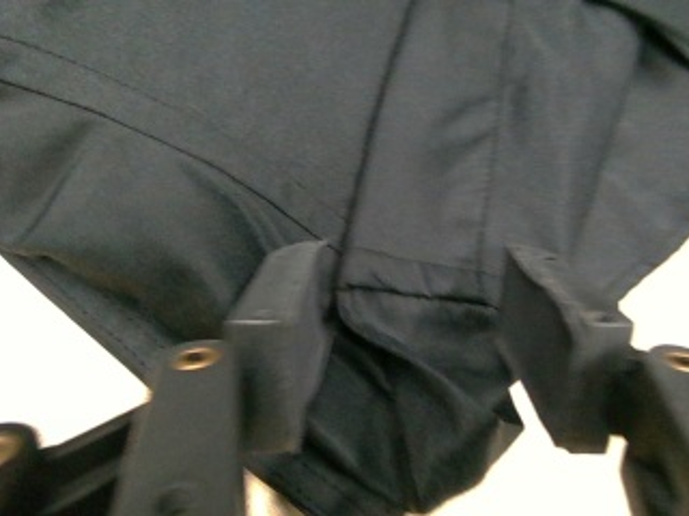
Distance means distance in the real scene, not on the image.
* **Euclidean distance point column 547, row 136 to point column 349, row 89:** 7 centimetres
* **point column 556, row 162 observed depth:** 16 centimetres
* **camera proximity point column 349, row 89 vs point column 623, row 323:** Point column 623, row 323
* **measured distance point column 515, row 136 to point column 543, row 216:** 3 centimetres
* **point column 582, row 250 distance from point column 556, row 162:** 3 centimetres
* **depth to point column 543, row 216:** 15 centimetres
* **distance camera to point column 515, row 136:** 16 centimetres
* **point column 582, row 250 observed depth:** 15 centimetres
